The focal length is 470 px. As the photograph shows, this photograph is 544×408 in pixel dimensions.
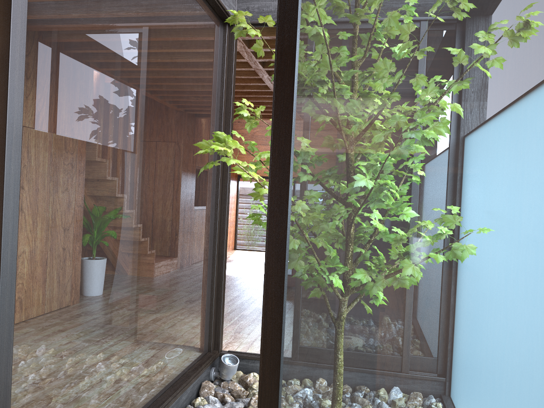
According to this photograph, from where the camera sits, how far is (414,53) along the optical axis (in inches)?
40.9

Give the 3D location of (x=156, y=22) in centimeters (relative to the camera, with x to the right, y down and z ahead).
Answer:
(-58, -87, 223)

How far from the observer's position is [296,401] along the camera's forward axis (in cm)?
109

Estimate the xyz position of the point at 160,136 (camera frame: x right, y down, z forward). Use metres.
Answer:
(-0.59, -0.35, 2.33)

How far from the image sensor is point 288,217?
1.08m

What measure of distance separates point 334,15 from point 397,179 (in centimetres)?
40

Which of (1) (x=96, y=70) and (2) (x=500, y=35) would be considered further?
(1) (x=96, y=70)

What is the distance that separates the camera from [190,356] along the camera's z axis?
9.53ft

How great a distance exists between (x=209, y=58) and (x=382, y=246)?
2260 millimetres

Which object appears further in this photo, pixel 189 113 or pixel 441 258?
pixel 189 113

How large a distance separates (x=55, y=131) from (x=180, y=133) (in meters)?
1.05

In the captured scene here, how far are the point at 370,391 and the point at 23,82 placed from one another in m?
1.21

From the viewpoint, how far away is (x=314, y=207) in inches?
42.5

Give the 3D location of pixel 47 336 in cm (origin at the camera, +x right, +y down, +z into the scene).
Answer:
(-77, 43, 157)

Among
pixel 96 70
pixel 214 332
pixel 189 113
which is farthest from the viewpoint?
pixel 214 332

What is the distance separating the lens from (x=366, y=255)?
106 cm

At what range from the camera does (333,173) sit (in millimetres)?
1072

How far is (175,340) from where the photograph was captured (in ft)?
8.69

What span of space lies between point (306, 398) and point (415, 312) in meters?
0.32

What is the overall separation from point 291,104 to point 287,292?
1.42 feet

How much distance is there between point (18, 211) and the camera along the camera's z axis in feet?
4.30

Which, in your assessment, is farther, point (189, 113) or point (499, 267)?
point (189, 113)

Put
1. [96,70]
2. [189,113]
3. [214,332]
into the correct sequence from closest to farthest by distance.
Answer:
[96,70] < [189,113] < [214,332]
